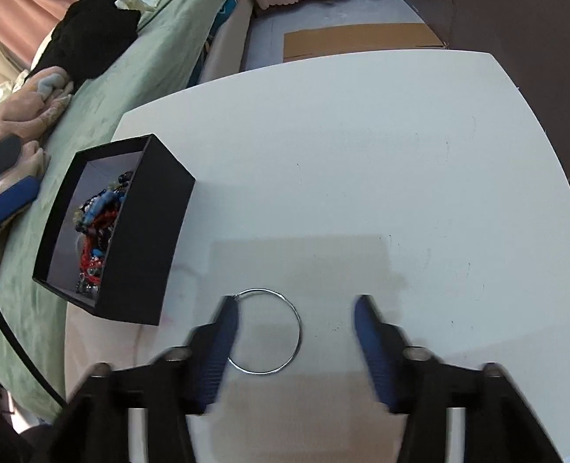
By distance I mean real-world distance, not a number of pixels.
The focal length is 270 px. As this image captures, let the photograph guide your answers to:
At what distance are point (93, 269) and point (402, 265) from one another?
0.198 m

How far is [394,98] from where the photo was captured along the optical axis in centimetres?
18.4

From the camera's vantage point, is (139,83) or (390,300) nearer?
(390,300)

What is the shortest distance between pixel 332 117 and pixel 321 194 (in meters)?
0.068

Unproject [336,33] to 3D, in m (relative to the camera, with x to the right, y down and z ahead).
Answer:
(0.222, -0.886, 0.951)

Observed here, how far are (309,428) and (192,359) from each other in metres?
0.094

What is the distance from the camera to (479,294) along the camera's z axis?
0.398 ft

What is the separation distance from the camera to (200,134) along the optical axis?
0.224 meters

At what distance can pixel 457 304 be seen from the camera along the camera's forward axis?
124 millimetres

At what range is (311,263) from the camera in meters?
0.157

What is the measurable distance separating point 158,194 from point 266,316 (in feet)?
0.341

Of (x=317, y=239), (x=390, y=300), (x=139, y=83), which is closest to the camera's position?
(x=390, y=300)

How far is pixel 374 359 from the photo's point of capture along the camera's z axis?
79mm

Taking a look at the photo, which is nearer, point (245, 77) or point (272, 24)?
point (245, 77)

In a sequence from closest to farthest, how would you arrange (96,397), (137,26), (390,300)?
(96,397) < (390,300) < (137,26)

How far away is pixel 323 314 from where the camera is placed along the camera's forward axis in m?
0.144

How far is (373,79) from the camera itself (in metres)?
0.197

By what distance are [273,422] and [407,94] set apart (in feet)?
0.820

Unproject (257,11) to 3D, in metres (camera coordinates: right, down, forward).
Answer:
(-0.172, -1.252, 1.156)

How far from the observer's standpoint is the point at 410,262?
14.1 cm

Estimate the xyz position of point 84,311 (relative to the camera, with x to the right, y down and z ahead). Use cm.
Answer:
(-18.3, 7.2, 18.8)

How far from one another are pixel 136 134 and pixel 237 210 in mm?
179

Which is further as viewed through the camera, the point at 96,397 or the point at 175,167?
the point at 175,167
